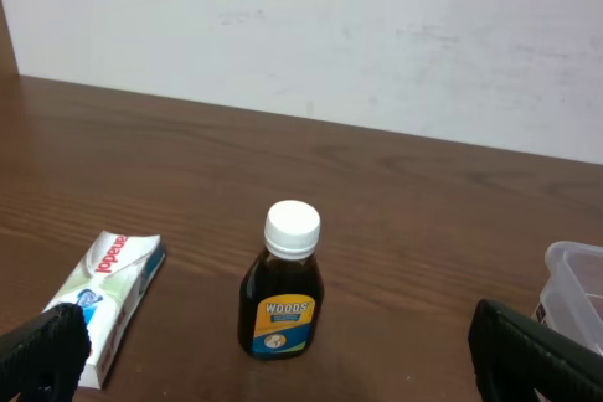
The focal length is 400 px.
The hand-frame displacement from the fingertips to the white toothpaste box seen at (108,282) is 11.0 cm left, 11.0 cm down and 14.3 cm forward.
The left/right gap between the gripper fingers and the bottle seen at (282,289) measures 0.7 cm right.
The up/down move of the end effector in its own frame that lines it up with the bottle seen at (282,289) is 8.6 cm down.
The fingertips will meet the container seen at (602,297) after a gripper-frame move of 20.8 cm right, 10.4 cm down and 12.2 cm forward.
